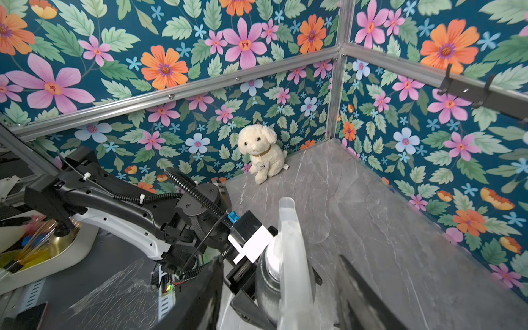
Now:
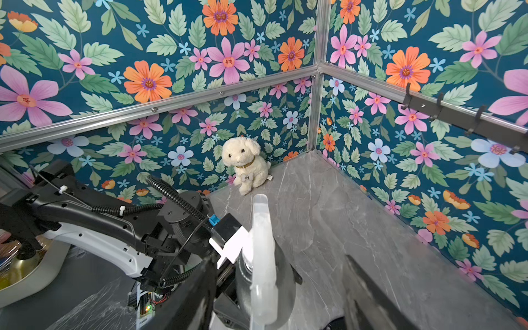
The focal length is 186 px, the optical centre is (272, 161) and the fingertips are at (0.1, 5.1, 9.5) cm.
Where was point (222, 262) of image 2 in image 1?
[241, 258]
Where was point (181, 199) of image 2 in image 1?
[200, 194]
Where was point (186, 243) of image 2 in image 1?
[205, 238]
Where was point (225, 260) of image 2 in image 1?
[243, 257]
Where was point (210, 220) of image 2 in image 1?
[229, 216]
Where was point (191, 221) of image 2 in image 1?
[209, 215]
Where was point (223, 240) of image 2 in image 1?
[243, 239]
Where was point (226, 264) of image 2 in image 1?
[244, 260]
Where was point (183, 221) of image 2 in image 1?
[201, 215]
